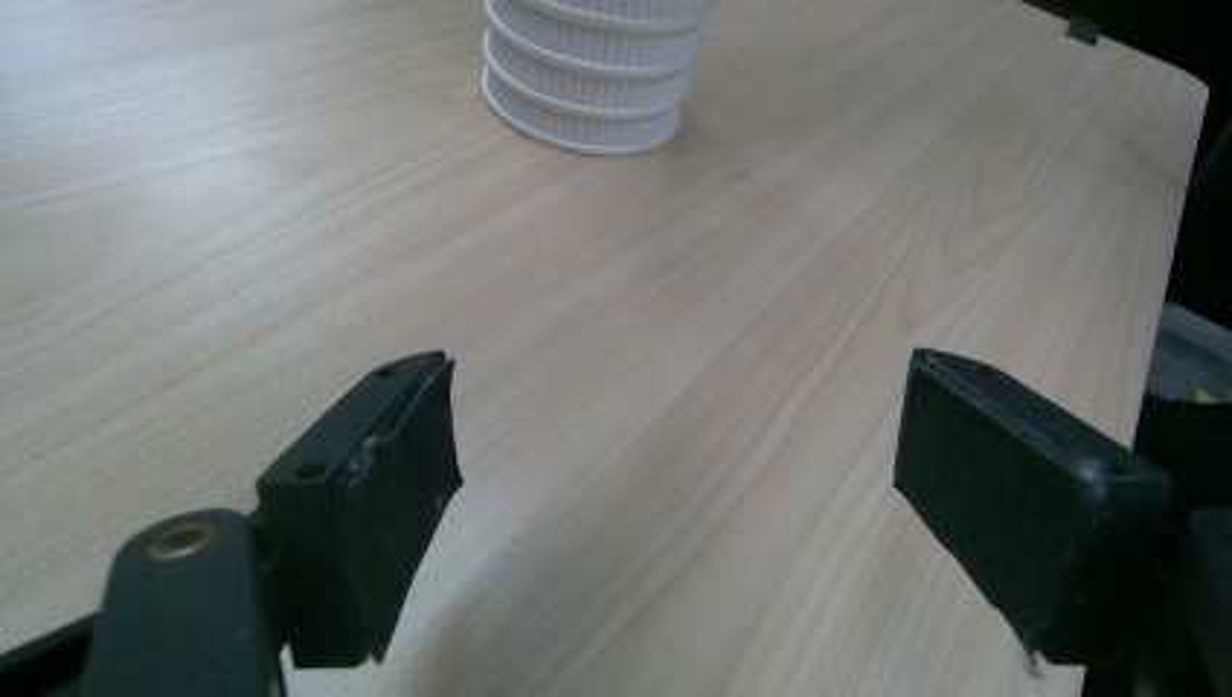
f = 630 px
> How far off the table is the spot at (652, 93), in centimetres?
Approx. 2.4 centimeters.
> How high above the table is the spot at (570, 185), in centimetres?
Approx. 0.0 centimeters.
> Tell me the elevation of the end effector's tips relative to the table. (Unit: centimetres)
Approx. 4.1 centimeters.
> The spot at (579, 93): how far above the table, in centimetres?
Approx. 2.2 centimeters.
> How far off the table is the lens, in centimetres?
Approx. 12.7 centimeters.
